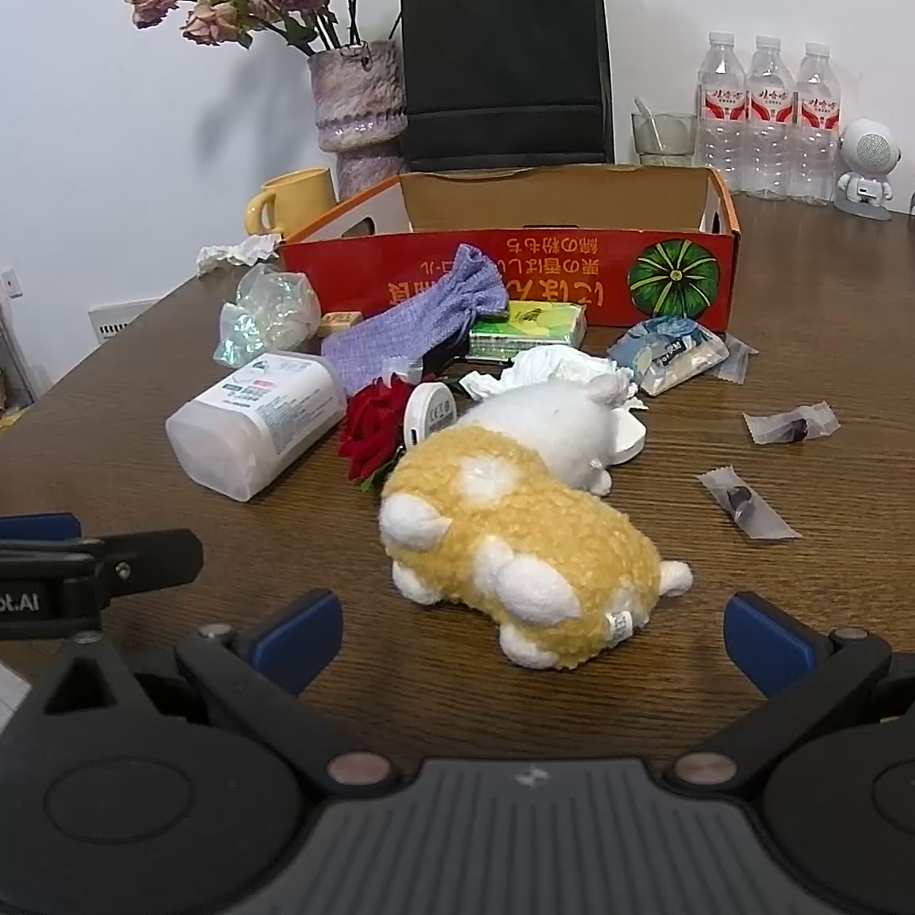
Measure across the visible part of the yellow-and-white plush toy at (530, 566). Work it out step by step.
Actual size ≈ 9.5 cm
Edge pixels: (395, 469), (628, 636)
Size in pixels = sqrt((628 - 395)^2 + (636 - 469)^2) = 287 px
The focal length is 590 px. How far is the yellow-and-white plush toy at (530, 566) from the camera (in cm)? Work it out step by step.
Distance from the camera = focal length * actual size / size in pixels = 590 * 9.5 / 287 = 19.5 cm
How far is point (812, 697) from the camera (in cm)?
6.9
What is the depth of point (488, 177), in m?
0.553
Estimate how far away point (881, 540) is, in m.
0.228
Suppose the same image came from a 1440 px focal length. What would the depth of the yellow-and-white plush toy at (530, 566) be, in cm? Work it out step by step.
Distance from the camera = focal length * actual size / size in pixels = 1440 * 9.5 / 287 = 47.7 cm
